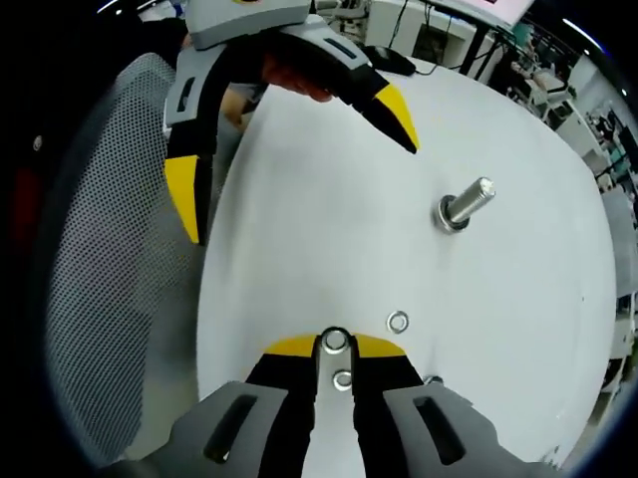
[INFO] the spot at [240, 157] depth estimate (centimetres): 19.7
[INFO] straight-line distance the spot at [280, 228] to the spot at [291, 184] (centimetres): 4.3
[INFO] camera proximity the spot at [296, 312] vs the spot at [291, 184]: spot at [296, 312]
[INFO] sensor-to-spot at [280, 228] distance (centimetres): 17.4
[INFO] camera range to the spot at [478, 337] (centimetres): 14.6
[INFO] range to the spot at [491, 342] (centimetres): 14.3
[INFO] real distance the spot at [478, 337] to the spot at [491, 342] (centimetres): 2.3
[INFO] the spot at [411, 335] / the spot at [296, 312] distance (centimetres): 9.4
